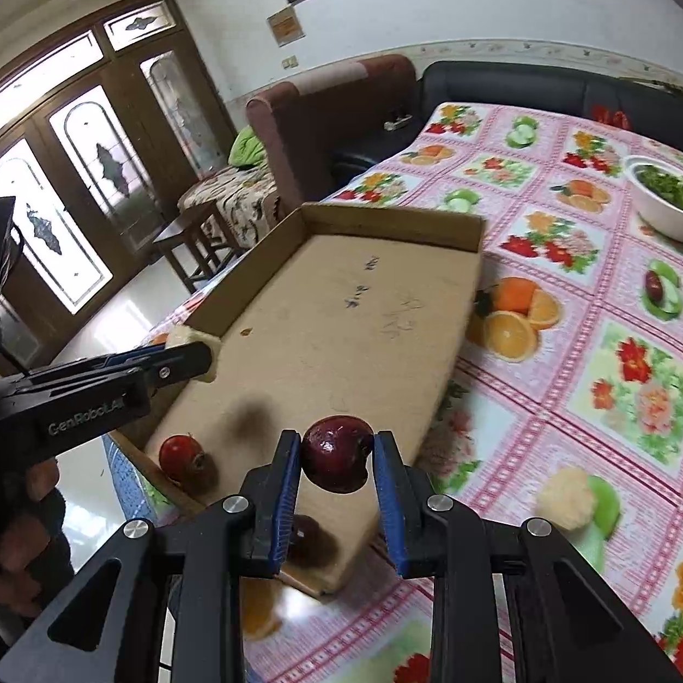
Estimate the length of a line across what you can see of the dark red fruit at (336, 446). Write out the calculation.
True size ≈ 2.9 cm
Opposite edges: (328, 492), (343, 415)
Size in pixels = √((343 - 328)² + (492 - 415)²) = 78 px
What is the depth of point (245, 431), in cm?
22.3
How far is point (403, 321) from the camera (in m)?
0.250
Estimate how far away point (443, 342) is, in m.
0.229
